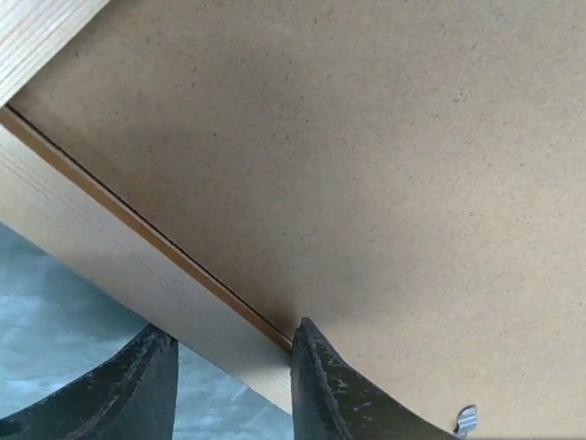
- depth to point (78,251): 117 mm.
- depth to point (29,311): 134 mm.
- depth to point (34,162): 104 mm.
- depth to point (457,26): 126 mm.
- depth to point (541,146): 155 mm.
- depth to point (419,236): 158 mm.
